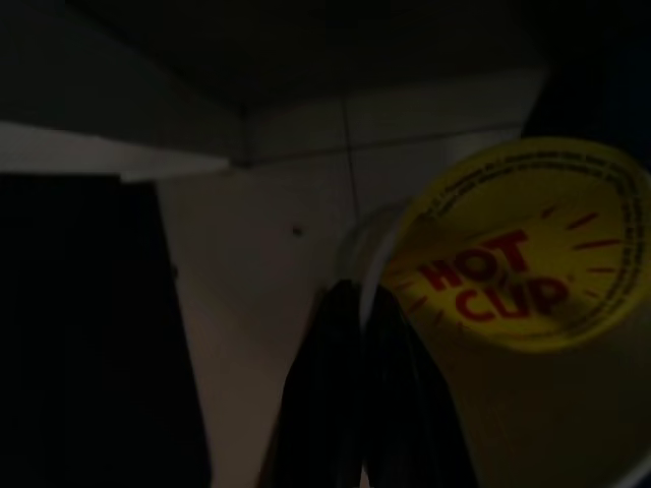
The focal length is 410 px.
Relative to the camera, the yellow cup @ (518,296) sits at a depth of 0.141 m.
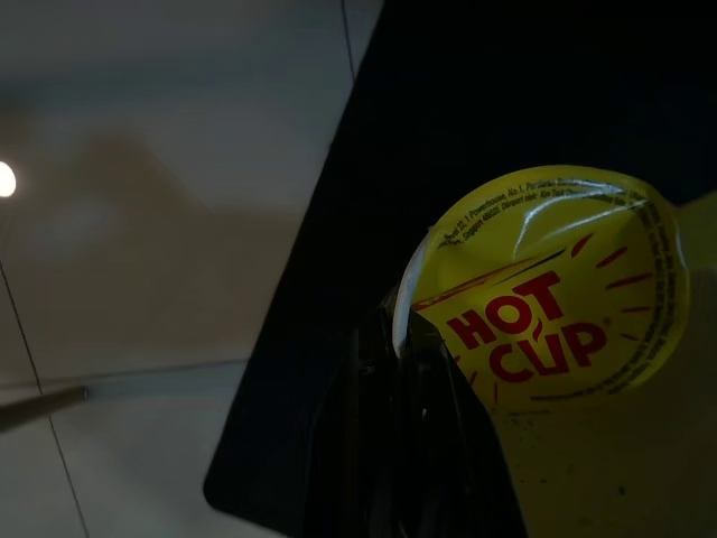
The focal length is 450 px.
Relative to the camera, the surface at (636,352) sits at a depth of 0.136 m.
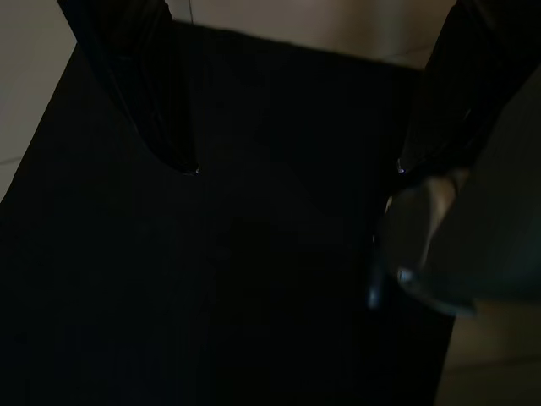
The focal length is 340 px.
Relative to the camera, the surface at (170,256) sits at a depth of 0.613 m.
